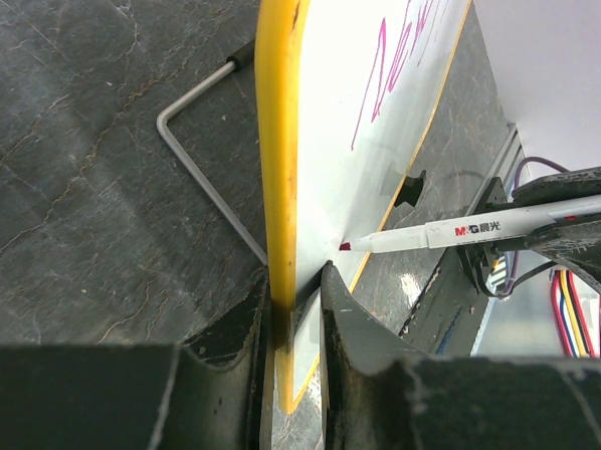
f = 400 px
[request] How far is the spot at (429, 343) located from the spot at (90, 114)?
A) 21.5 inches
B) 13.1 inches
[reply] B
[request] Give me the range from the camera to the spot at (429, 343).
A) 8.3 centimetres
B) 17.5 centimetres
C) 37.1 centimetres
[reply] C
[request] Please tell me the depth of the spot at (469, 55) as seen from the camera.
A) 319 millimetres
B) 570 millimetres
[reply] B
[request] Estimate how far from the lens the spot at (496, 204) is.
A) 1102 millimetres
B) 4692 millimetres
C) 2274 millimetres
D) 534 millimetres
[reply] D
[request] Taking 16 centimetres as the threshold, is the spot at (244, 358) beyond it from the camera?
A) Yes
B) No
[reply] B
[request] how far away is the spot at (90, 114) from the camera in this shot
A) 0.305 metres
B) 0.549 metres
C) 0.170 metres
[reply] C
